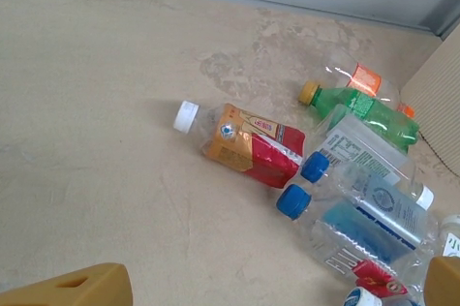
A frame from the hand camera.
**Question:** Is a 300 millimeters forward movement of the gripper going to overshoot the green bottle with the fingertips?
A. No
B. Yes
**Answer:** A

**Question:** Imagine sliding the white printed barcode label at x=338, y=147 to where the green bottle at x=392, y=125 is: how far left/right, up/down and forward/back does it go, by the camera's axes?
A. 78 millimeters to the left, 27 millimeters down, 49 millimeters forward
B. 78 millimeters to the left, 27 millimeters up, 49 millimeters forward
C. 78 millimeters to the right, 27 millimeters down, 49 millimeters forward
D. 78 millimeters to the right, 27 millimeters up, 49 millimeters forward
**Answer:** D

